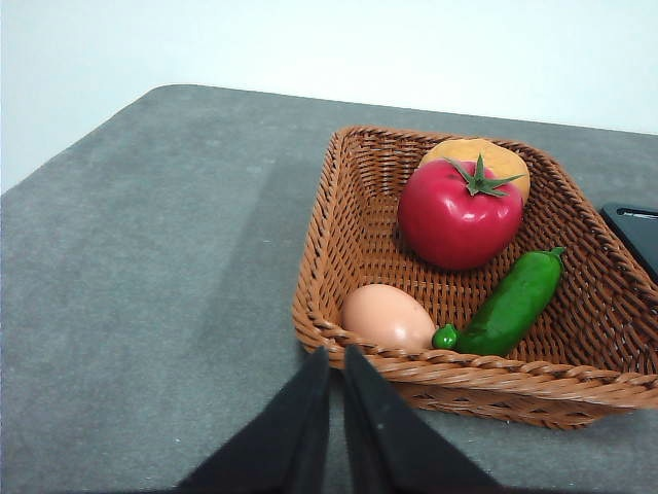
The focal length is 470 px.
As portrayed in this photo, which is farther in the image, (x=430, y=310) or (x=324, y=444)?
(x=430, y=310)

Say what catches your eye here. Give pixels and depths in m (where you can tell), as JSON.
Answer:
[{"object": "basket", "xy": [339, 320]}, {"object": "tomato", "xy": [460, 215], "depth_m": 0.301}]

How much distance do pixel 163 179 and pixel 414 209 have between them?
0.831 feet

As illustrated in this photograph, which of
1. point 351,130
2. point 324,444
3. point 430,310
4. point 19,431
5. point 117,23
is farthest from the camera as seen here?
point 117,23

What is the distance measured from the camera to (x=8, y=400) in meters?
0.234

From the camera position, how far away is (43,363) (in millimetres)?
255

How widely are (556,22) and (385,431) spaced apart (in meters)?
0.716

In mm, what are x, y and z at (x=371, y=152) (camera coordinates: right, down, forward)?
(33, -89, 436)

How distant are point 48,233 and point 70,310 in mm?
98

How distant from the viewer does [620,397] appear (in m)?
0.196

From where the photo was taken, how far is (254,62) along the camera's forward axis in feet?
2.254

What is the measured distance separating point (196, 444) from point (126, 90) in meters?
0.631

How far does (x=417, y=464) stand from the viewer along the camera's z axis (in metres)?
0.072

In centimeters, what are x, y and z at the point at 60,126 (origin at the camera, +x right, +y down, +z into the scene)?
(-42.4, -18.6, 71.9)

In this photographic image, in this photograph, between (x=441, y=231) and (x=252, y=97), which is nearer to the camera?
(x=441, y=231)

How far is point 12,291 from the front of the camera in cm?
29.9

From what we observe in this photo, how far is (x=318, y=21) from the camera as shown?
654mm

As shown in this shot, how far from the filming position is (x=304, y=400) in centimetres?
9.2
